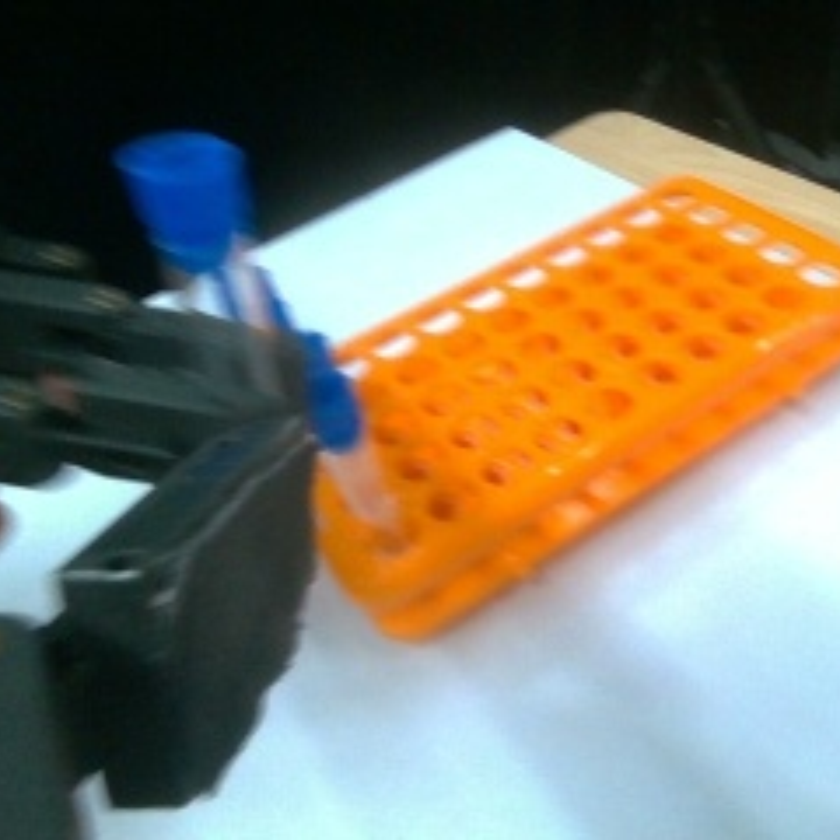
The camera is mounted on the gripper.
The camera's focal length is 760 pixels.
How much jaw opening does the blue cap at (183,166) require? 0.018 meters
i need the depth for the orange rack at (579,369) 0.297 meters
